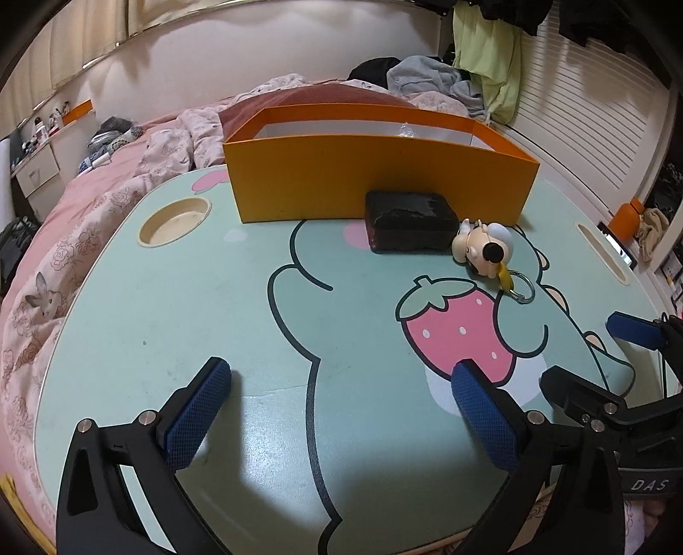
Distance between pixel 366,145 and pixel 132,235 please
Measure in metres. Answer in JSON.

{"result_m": 0.223}

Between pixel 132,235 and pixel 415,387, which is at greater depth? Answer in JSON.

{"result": "pixel 132,235"}

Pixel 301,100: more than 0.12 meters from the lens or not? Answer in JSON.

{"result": true}

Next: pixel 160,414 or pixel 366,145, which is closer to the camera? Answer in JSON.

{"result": "pixel 160,414"}

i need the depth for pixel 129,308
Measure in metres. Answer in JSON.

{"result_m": 0.135}

